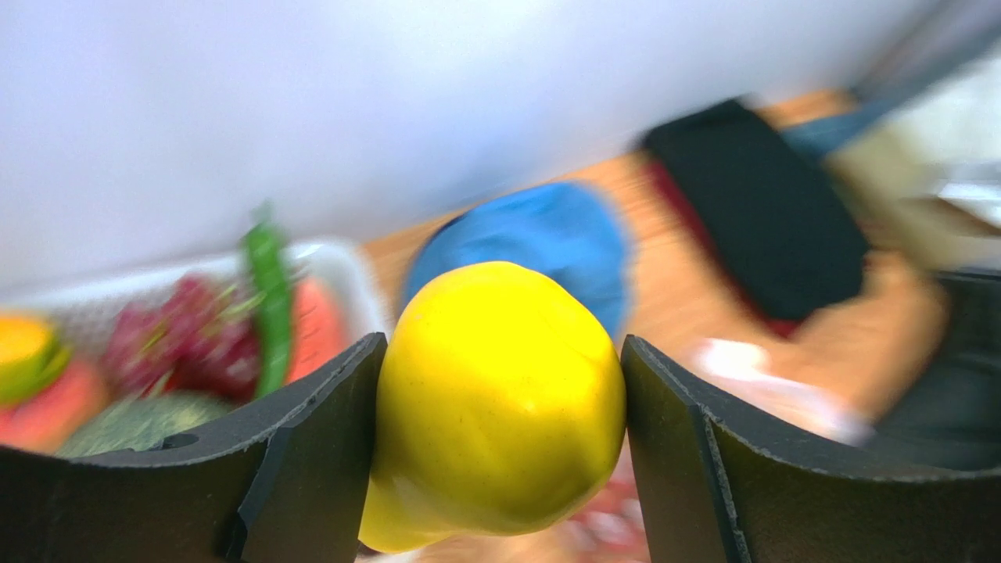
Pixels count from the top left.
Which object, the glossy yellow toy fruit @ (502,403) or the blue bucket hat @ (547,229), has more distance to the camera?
the blue bucket hat
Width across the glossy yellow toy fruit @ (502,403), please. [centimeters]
6.2 cm
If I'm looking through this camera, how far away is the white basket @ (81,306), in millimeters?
379 mm
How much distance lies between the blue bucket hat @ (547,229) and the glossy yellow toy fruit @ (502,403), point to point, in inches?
13.2 in
